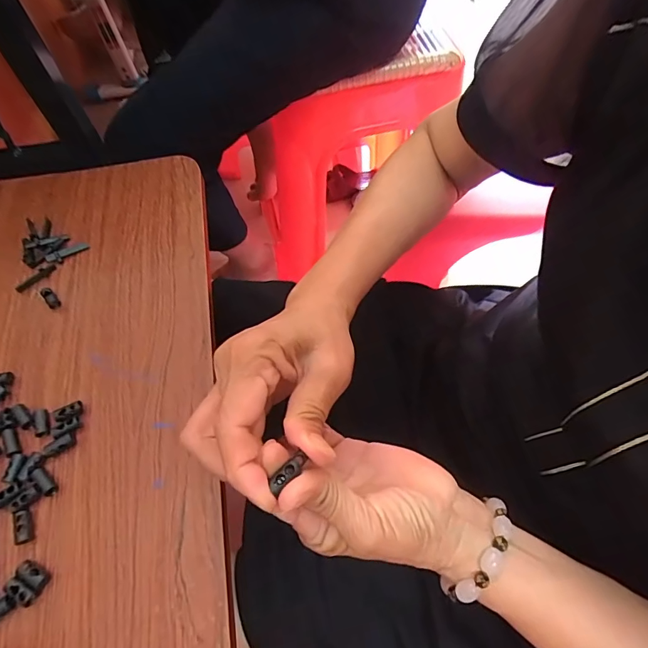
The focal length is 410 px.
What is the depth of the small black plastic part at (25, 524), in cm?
25.9
